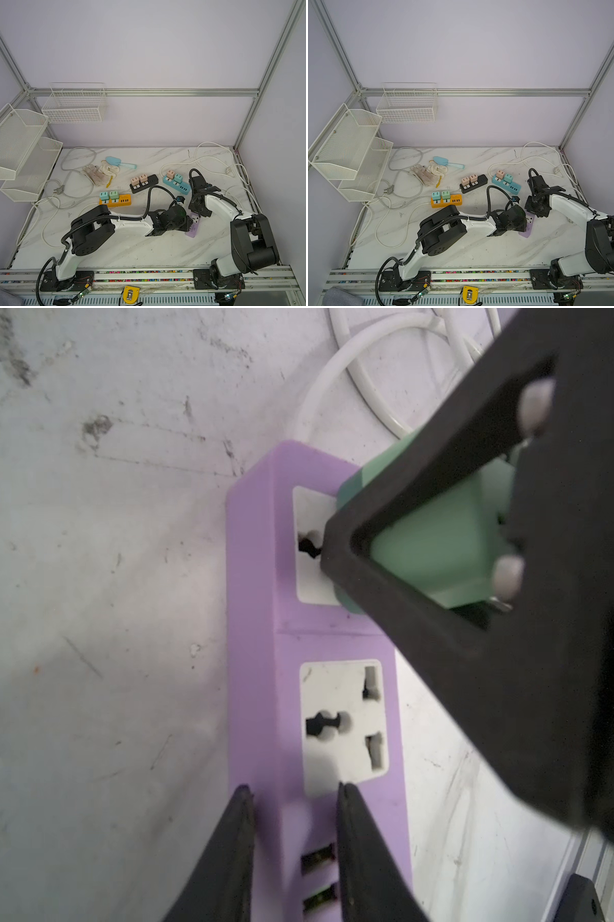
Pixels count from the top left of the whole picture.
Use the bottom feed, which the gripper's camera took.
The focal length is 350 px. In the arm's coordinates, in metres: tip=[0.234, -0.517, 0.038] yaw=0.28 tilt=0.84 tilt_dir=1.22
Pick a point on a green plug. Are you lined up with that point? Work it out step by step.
Green plug: at (432, 542)
Where the gripper would land, going straight down: (296, 809)
Error right in the picture ≈ 0.011 m
Error up in the picture ≈ 0.060 m
Picture right, in the arm's axes = (cos(yaw), sin(yaw)) = (cos(0.28), sin(0.28)) = (0.961, 0.276)
Picture up, in the arm's axes = (-sin(yaw), cos(yaw)) = (-0.276, 0.961)
Move = error right × picture right + error up × picture up = 0.011 × (0.961, 0.276) + 0.060 × (-0.276, 0.961) = (-0.006, 0.061) m
Goal = tip + move = (0.234, -0.517) + (-0.006, 0.061) = (0.228, -0.456) m
Length of the move = √((-0.006)² + 0.061²) = 0.061 m
Lined up (within 0.02 m)? 0.061 ≥ 0.02, so no
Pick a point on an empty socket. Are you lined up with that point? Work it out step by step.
Empty socket: at (343, 728)
Where the gripper would land, going straight down: (296, 809)
Error right in the picture ≈ 0.016 m
Error up in the picture ≈ 0.018 m
Picture right, in the arm's axes = (cos(yaw), sin(yaw)) = (cos(0.28), sin(0.28)) = (0.961, 0.276)
Picture up, in the arm's axes = (-sin(yaw), cos(yaw)) = (-0.276, 0.961)
Move = error right × picture right + error up × picture up = 0.016 × (0.961, 0.276) + 0.018 × (-0.276, 0.961) = (0.010, 0.022) m
Goal = tip + move = (0.234, -0.517) + (0.010, 0.022) = (0.244, -0.495) m
Length of the move = √(0.010² + 0.022²) = 0.024 m
Lined up (within 0.02 m)? 0.024 ≥ 0.02, so no
